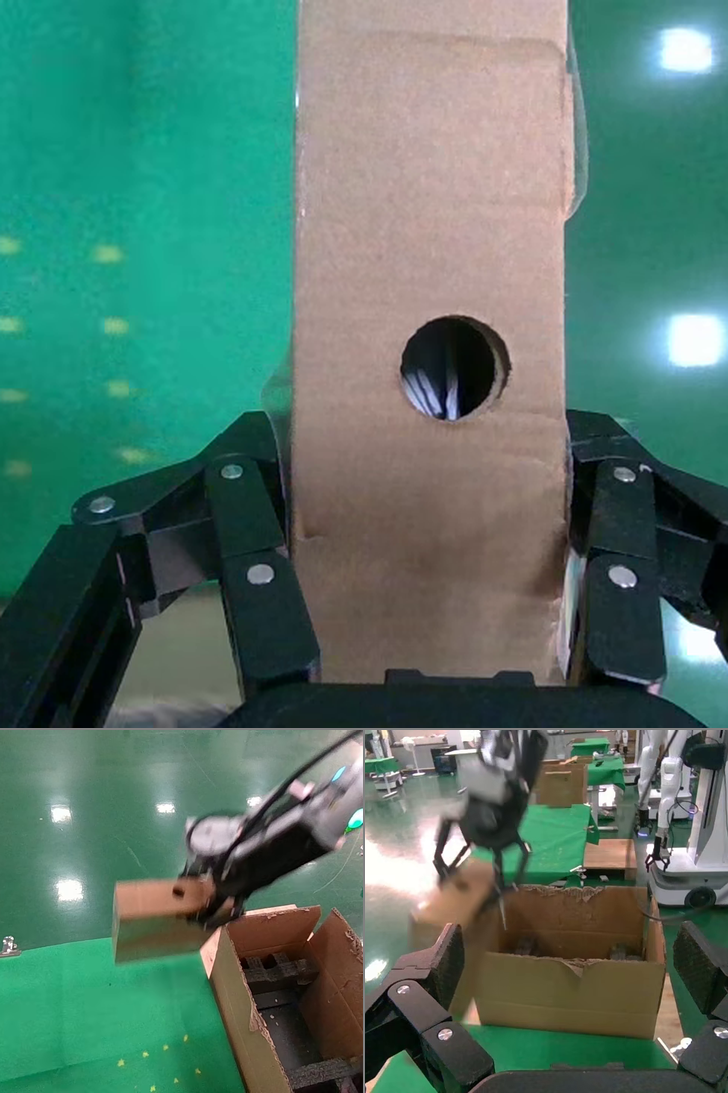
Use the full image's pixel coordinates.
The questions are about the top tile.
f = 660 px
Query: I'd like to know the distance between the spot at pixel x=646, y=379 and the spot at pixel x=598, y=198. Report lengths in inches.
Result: 8
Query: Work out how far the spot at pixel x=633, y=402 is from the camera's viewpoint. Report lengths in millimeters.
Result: 667
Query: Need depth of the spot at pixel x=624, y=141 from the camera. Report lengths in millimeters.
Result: 688
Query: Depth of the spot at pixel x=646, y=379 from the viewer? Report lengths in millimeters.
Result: 674
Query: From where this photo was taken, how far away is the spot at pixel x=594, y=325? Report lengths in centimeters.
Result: 67
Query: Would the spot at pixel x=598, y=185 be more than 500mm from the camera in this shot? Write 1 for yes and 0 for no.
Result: 1
